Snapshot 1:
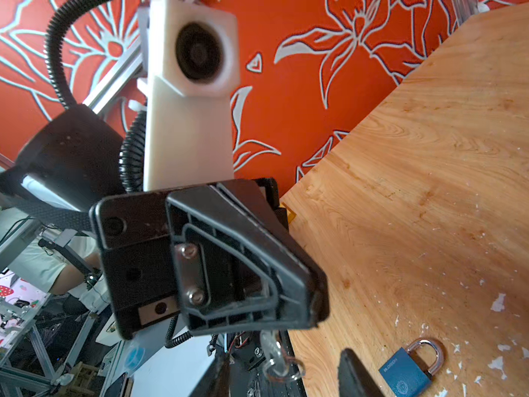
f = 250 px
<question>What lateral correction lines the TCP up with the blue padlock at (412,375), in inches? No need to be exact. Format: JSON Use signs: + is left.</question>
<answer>{"left_in": -5}</answer>
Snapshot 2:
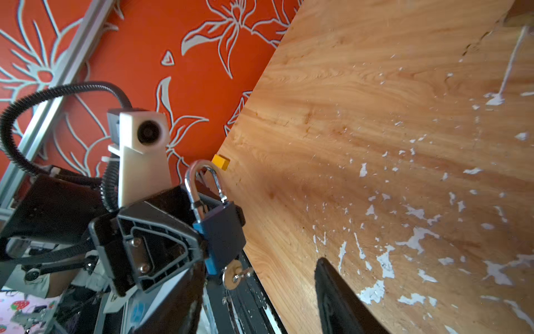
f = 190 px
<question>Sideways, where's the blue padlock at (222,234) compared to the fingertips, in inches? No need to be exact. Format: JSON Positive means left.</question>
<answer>{"left_in": 1}</answer>
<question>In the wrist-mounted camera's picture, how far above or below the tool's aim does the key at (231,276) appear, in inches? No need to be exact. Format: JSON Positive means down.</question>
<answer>{"down_in": 2}</answer>
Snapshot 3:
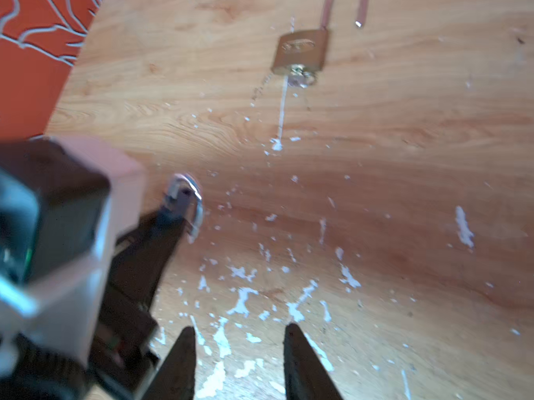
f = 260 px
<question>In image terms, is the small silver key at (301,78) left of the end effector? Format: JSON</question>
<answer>{"result": false}</answer>
